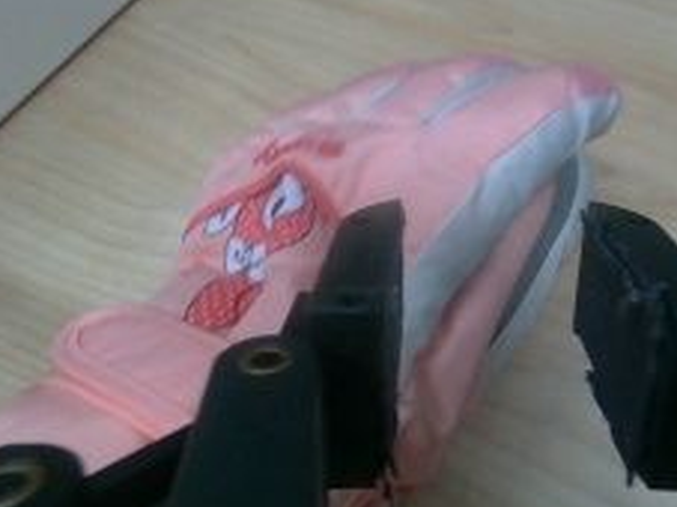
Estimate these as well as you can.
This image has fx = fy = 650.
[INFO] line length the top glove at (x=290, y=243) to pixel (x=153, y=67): 19.8 cm
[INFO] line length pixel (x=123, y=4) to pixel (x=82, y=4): 2.6 cm
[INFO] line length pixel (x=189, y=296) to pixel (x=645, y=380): 10.1 cm
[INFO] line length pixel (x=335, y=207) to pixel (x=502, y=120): 4.1 cm
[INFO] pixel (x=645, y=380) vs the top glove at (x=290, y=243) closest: Pixel (x=645, y=380)
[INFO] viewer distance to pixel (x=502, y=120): 13.8 cm
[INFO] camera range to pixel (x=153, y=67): 30.8 cm
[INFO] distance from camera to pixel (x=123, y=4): 32.7 cm
